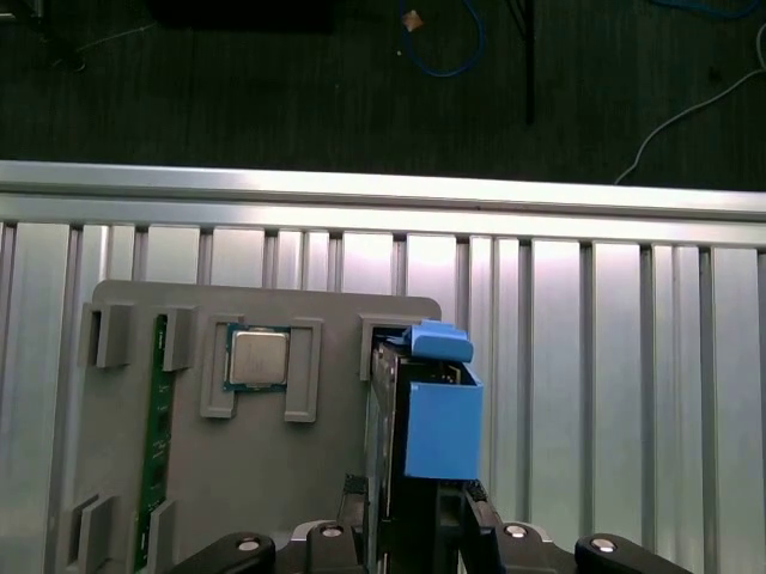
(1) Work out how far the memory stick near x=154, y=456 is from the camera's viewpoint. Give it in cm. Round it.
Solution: 25
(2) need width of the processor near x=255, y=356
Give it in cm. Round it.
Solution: 3
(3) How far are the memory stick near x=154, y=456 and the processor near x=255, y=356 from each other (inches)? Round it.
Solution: 3
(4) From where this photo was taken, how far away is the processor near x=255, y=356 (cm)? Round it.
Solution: 27
